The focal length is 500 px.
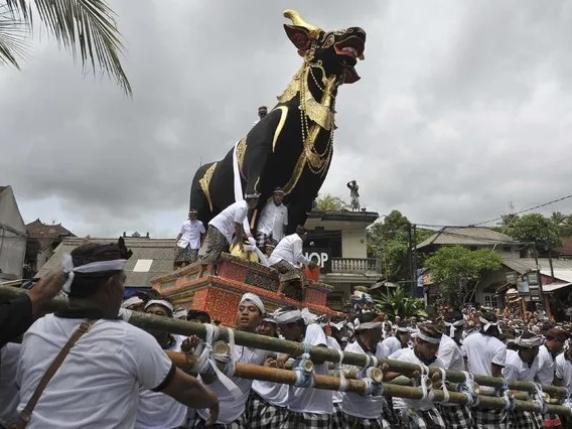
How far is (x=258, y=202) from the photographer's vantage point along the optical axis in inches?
373

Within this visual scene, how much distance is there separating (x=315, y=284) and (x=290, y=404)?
5.26 m

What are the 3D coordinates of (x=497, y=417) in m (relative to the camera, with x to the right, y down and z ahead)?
(2.17, 2.07, 5.16)

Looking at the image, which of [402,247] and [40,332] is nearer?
[40,332]

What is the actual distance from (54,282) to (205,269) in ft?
18.5

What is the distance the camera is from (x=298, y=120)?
10.0m

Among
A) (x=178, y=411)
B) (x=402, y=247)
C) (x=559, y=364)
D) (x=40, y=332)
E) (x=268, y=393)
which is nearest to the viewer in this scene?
(x=40, y=332)

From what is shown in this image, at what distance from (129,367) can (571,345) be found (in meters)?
7.04

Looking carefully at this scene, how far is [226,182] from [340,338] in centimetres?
455

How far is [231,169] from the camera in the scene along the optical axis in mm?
10658

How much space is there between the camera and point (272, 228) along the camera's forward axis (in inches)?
380

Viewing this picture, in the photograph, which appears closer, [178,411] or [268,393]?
[178,411]

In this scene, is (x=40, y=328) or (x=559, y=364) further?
(x=559, y=364)

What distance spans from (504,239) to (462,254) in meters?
9.06

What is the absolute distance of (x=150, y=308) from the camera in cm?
387

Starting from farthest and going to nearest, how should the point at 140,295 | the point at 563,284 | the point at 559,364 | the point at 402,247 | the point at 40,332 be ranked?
the point at 402,247, the point at 563,284, the point at 559,364, the point at 140,295, the point at 40,332

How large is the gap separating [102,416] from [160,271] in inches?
1048

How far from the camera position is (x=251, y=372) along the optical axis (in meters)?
2.98

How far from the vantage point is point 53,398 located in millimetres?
1820

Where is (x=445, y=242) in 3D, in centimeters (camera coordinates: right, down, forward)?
(1191, 206, 3768)

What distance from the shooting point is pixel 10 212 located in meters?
28.2

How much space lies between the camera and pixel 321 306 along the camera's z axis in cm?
928

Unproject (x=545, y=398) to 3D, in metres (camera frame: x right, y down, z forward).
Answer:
(2.83, 2.01, 5.52)
